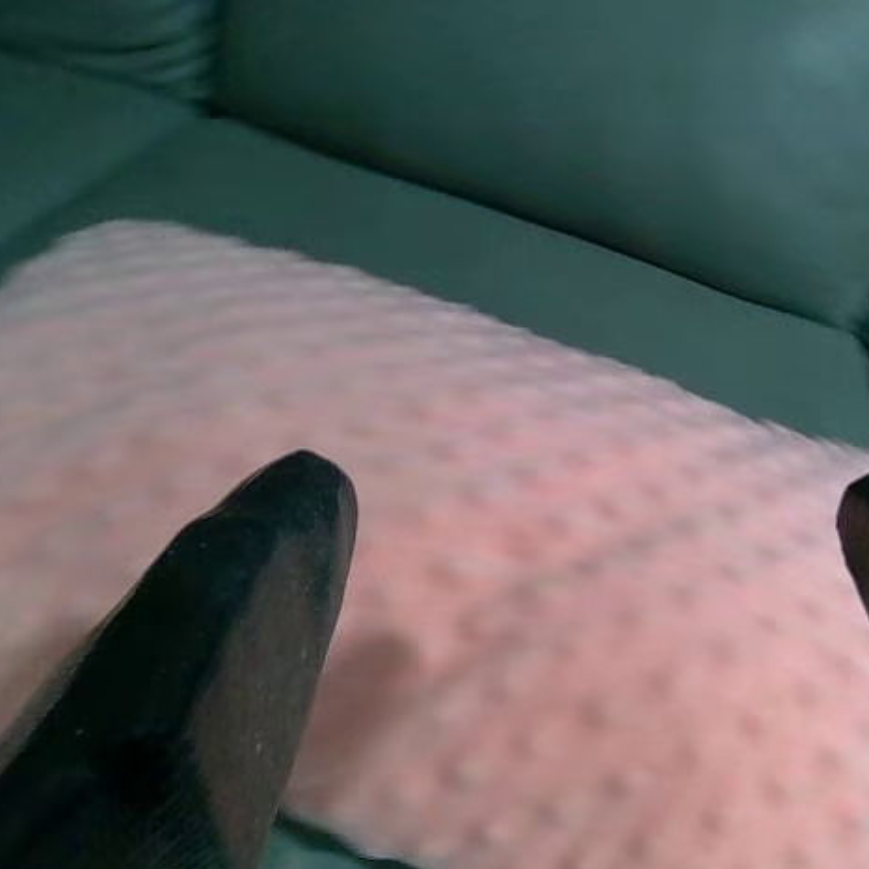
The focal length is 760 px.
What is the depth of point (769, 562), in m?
0.257
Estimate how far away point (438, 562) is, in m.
0.220
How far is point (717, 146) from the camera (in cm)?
51.2
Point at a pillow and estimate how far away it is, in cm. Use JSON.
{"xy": [503, 540], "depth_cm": 22.7}
